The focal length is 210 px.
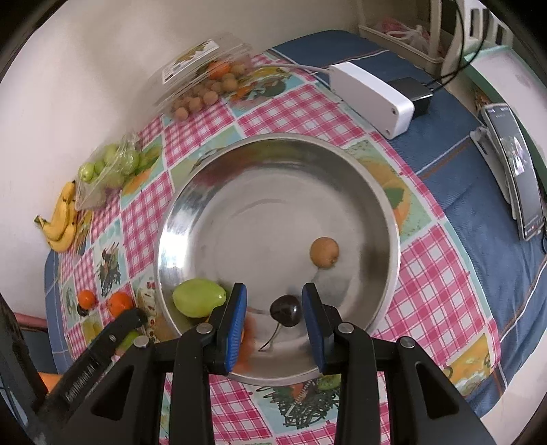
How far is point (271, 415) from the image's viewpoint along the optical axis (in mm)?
154

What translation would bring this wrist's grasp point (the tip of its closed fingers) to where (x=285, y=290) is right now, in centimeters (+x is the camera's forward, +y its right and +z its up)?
(5.9, 1.1, -1.4)

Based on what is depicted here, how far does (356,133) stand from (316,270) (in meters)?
0.161

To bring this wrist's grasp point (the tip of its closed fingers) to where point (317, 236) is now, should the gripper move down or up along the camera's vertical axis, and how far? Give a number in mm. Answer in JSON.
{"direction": "up", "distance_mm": 36}

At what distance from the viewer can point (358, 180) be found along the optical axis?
0.164 metres

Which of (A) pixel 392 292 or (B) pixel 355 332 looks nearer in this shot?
(B) pixel 355 332

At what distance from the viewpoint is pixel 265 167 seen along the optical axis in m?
0.219

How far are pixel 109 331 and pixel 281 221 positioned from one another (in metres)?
0.193

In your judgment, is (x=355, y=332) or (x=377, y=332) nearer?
(x=355, y=332)

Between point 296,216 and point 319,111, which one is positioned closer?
point 296,216

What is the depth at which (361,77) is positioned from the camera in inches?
6.76

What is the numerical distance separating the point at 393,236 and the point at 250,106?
0.253 metres

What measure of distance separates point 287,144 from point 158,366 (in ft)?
0.667

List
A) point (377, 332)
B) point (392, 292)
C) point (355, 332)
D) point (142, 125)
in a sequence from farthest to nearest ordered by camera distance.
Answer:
point (142, 125) → point (377, 332) → point (392, 292) → point (355, 332)

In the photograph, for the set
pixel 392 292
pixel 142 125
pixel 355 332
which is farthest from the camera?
pixel 142 125

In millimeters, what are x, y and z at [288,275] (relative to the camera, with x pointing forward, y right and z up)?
(191, 15, -37)

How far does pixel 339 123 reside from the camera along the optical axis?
0.710ft

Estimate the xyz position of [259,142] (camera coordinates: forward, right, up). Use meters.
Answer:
(0.201, -0.013, 0.096)

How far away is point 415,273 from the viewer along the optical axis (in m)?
0.154

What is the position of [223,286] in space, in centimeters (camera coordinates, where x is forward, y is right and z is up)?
(20.7, -5.0, -5.2)

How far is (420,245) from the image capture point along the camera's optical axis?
0.159 meters

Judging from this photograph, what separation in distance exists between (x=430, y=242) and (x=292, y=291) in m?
0.141

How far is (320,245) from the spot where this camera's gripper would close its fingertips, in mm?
61

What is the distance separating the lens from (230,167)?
8.71 inches

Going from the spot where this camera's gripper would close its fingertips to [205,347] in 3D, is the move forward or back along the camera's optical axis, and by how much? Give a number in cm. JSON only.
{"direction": "back", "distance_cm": 5.8}

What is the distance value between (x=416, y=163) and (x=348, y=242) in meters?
0.121

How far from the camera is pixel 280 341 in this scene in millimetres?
175
